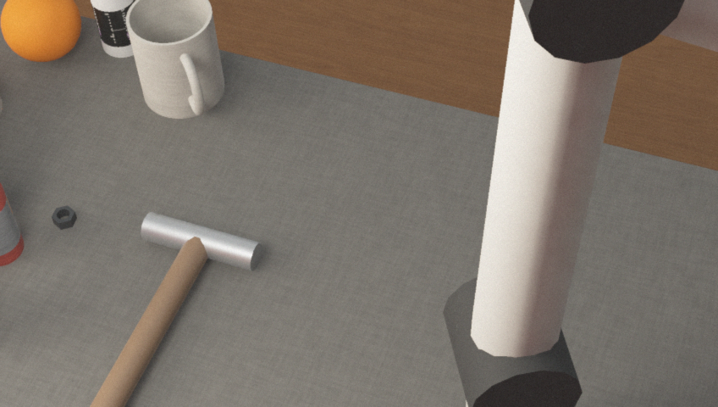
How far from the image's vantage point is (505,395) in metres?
0.876

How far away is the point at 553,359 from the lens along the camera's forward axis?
871mm

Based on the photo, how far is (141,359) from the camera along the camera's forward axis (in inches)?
43.95

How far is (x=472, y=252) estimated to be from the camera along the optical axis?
119.9 cm

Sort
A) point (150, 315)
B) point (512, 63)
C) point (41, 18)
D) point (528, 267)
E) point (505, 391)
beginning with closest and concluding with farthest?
point (512, 63) → point (528, 267) → point (505, 391) → point (150, 315) → point (41, 18)

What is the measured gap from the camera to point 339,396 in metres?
1.109

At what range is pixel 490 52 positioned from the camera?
228.2 cm

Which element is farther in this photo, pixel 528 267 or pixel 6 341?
pixel 6 341

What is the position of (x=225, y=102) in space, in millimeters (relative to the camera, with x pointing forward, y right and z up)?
(1334, -135, 103)

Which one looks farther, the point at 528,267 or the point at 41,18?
the point at 41,18

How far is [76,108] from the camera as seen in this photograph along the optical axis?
52.63 inches

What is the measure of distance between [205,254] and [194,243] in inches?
0.56

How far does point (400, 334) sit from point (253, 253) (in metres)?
0.152

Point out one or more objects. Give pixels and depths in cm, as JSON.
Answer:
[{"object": "mug", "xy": [177, 65], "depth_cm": 126.6}, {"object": "hammer", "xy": [171, 294], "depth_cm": 115.4}]

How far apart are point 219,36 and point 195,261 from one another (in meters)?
1.215

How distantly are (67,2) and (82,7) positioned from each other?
1085 millimetres

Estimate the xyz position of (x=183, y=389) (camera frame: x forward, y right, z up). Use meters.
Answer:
(1.120, -0.150, -0.158)

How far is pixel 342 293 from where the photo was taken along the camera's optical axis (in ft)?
3.858
